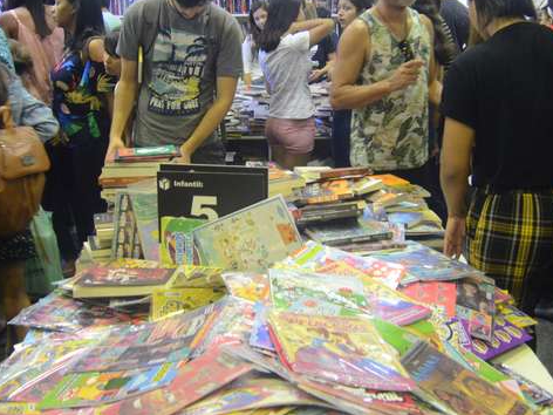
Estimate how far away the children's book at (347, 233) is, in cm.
160.1
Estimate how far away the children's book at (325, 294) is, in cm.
109.6
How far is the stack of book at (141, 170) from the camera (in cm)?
162.0
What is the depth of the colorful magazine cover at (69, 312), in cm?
124.2
